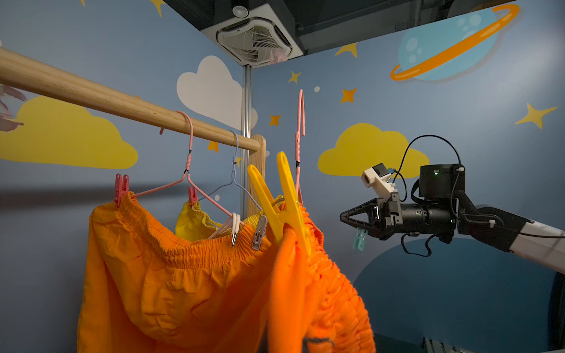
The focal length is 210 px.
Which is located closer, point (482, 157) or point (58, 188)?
point (58, 188)

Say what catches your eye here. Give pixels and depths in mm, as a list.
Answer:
- teal clothespin [361, 238]: 438 mm

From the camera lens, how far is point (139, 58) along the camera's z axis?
0.541 m

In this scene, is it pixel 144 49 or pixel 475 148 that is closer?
pixel 144 49

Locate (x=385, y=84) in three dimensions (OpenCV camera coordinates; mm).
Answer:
(331, -270, 710)

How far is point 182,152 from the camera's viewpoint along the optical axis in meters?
0.650

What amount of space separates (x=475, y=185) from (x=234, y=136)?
2.231 feet

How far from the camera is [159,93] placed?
1.912 feet

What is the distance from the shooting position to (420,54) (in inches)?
26.46

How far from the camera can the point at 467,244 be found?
0.608m

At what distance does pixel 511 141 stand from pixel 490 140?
0.042m

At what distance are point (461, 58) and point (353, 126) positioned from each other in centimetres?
32.1

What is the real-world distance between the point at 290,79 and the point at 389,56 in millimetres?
334

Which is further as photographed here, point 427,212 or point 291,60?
point 291,60

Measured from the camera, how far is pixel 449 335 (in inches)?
24.29

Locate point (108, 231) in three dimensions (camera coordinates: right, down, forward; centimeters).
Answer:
(-28.7, 8.6, 34.0)

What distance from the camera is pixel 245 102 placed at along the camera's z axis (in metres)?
0.890

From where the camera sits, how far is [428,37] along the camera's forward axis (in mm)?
664
